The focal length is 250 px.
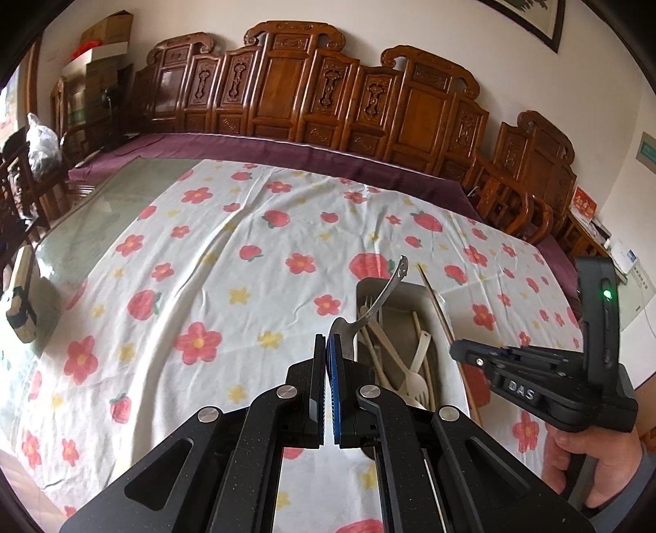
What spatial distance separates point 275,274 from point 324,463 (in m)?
0.251

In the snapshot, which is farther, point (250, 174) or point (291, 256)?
point (250, 174)

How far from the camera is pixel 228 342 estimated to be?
269 millimetres

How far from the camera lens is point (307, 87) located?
0.957 meters

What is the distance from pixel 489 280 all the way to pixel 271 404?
518 millimetres

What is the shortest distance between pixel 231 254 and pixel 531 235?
101.4 centimetres

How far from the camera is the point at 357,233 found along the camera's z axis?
45.6 cm

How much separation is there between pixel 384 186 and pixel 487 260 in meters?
0.516

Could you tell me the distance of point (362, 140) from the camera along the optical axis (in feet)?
3.576

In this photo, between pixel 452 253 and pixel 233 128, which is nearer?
pixel 452 253

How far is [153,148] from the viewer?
0.888 meters

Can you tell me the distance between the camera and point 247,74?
922mm

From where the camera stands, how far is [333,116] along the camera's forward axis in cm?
103.0

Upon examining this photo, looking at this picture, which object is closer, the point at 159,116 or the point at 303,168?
the point at 303,168

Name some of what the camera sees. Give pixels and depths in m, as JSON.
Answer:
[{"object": "floral-clothed bench", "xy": [205, 267], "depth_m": 0.337}]

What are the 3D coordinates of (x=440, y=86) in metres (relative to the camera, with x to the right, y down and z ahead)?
(0.554, -0.946, 0.874)

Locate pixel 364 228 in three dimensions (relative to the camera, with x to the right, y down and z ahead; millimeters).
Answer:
(71, -96, 471)

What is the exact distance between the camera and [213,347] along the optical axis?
0.261 m
